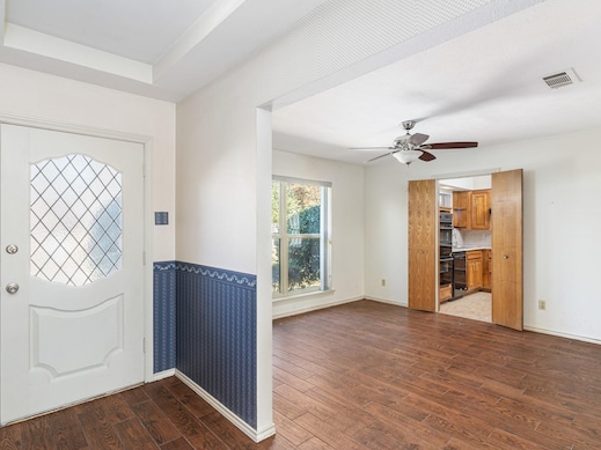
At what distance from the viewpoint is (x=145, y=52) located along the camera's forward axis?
8.01 feet

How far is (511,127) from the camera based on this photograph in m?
3.84

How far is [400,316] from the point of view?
510cm

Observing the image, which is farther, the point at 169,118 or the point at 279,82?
the point at 169,118

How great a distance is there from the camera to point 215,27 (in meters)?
1.89

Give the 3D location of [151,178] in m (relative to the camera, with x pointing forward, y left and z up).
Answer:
(2.92, 1.27, 0.39)

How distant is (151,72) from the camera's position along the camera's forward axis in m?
2.63

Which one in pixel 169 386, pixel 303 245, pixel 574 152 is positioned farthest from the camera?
pixel 303 245

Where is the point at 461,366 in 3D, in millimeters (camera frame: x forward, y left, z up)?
(3291, -1529, -1344)

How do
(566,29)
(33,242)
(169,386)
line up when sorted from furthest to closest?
(169,386)
(33,242)
(566,29)

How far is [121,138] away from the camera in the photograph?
276 cm

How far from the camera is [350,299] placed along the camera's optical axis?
6036 millimetres

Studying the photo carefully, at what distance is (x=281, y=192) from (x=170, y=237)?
222cm

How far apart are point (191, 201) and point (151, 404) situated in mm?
1560

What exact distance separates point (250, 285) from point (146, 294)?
1.20m

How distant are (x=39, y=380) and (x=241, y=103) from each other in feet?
7.80

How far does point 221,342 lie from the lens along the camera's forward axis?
248 cm

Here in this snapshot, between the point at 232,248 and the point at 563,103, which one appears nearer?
the point at 232,248

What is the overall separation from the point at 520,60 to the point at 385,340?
9.93 ft

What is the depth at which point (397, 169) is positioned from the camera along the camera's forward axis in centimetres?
582

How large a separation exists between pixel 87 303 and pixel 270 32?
90.4 inches

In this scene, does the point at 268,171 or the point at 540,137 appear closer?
the point at 268,171

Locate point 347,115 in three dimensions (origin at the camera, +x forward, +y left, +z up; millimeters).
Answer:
(3411, -467, 1086)
